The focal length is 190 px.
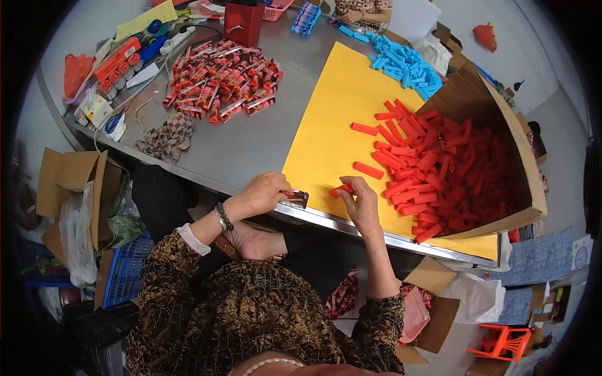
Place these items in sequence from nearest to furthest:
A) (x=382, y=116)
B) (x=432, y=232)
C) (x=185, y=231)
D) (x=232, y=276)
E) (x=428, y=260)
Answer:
1. (x=185, y=231)
2. (x=232, y=276)
3. (x=432, y=232)
4. (x=382, y=116)
5. (x=428, y=260)

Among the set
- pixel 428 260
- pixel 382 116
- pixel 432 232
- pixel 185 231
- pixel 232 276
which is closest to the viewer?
pixel 185 231

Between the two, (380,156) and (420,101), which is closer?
(380,156)

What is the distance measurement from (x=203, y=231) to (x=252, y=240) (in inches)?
8.53

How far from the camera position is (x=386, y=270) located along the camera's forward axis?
33.7 cm

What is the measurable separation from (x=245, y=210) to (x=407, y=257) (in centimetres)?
135.0

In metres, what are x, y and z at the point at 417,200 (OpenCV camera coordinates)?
(0.308, 0.027, 0.469)

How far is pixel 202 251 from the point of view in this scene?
0.294 metres

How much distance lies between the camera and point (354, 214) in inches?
14.15

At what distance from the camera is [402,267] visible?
3.756ft

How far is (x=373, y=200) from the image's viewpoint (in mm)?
352

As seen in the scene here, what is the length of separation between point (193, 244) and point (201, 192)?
38.4 cm

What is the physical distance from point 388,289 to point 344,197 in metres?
0.212

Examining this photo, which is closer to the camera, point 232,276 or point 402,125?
point 232,276

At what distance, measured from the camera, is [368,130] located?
0.539 meters

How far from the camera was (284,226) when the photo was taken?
53.6cm

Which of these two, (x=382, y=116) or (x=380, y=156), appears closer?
(x=380, y=156)

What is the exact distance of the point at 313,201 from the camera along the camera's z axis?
44.6cm

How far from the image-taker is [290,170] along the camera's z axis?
45.8 centimetres

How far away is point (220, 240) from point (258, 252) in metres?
0.138

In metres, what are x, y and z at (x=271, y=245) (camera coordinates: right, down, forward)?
(-0.092, 0.152, 0.512)

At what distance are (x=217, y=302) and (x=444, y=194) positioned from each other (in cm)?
64.6

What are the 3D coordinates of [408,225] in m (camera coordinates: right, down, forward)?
(0.289, 0.097, 0.480)
